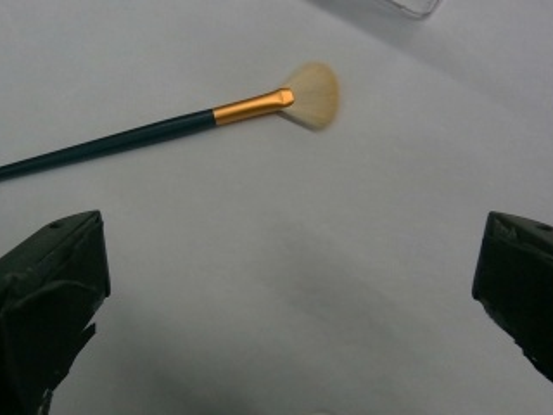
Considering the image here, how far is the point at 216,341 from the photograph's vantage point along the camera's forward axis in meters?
0.143

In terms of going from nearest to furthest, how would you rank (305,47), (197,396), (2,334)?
1. (2,334)
2. (197,396)
3. (305,47)

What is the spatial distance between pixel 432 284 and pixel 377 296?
0.074ft

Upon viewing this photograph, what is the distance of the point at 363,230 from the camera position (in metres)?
0.157

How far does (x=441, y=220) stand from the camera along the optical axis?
15.9 cm

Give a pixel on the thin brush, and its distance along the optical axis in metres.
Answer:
(147, 134), 0.161 metres

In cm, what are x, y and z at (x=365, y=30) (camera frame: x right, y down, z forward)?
(4.3, -8.6, 18.4)

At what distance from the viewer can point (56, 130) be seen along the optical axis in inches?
6.47

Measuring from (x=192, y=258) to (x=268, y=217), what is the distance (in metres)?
0.035

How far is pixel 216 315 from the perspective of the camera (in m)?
0.145

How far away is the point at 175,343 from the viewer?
0.142m

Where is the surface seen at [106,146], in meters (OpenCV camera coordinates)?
(-0.074, -0.027, 0.159)

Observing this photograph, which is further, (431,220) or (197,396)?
(431,220)

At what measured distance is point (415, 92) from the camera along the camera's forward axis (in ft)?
0.576

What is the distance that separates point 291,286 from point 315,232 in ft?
0.079

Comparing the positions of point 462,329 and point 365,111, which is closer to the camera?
point 462,329

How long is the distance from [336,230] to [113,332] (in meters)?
0.097

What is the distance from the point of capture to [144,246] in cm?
15.1
